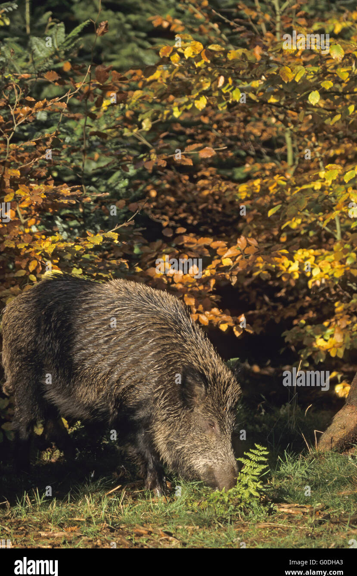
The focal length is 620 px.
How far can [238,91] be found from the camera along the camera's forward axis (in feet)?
16.2

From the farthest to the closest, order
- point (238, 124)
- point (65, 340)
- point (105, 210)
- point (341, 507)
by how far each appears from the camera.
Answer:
point (238, 124)
point (105, 210)
point (65, 340)
point (341, 507)

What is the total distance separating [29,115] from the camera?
211 inches

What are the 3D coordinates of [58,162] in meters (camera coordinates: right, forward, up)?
(-1.12, 5.80, 1.17)

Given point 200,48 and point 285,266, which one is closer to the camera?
point 200,48

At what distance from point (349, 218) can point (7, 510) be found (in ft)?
15.5

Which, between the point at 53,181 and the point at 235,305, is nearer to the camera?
the point at 53,181

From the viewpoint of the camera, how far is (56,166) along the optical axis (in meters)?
7.39

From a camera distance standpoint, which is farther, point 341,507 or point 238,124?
point 238,124

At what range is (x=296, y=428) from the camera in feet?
19.6

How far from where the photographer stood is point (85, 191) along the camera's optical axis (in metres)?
6.14

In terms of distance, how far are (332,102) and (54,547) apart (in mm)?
4827

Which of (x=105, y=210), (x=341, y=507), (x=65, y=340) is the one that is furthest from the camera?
(x=105, y=210)

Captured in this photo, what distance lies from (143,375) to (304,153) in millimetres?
4231

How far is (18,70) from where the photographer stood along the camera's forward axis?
677 centimetres

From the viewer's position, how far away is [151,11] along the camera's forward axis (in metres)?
8.83

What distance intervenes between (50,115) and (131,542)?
5.28 m

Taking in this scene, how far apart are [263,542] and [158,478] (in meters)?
1.18

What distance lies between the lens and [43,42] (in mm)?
7676

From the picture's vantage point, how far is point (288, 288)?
7.53m

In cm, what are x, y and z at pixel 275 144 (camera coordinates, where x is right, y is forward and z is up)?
(142, 907, 210)

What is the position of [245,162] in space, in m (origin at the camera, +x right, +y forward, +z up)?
(0.94, 8.73, 1.78)

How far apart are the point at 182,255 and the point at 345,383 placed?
2.17 metres
